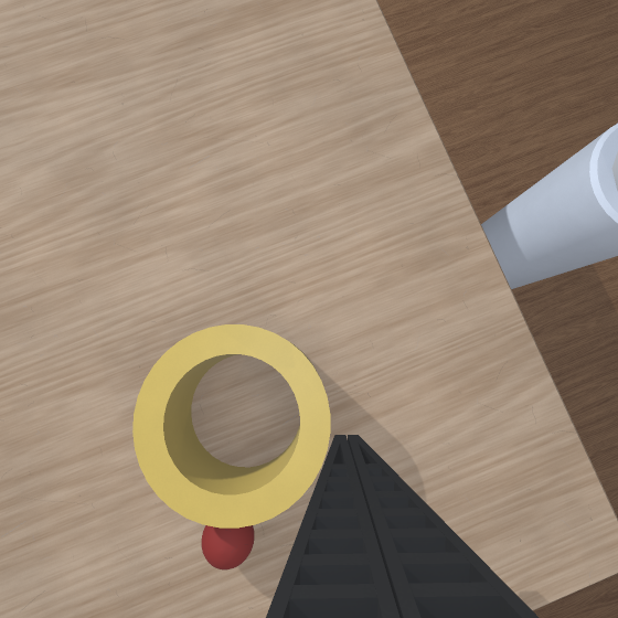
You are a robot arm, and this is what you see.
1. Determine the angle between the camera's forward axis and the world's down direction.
about 7°
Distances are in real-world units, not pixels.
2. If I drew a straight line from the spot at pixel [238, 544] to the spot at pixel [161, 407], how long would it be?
about 4 inches
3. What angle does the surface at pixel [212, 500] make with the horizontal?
about 0°
